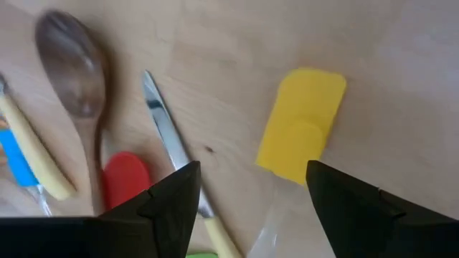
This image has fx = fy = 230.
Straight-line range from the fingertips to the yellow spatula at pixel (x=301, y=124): 1.4in.
